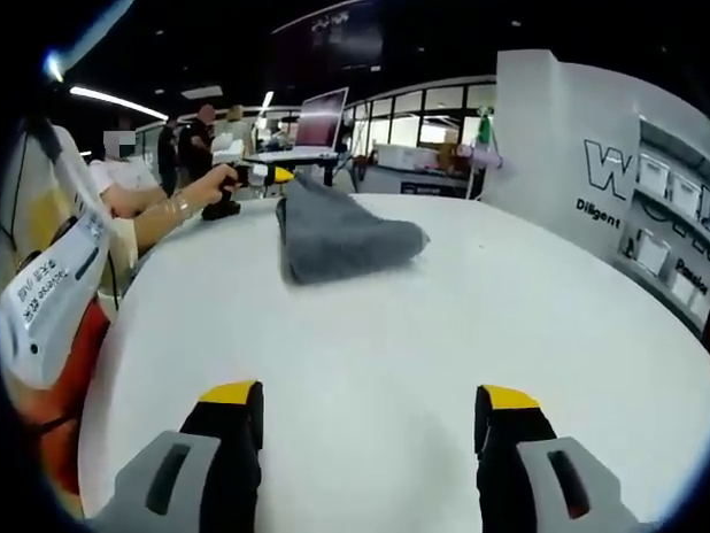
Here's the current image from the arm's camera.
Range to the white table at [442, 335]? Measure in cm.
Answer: 20.8 cm
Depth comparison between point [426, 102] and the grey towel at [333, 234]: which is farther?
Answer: point [426, 102]
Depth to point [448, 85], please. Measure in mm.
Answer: 3065 mm
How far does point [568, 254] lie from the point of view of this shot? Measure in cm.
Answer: 50.0 cm
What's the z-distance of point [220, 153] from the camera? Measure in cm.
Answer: 40.5 cm
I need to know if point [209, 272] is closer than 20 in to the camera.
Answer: yes
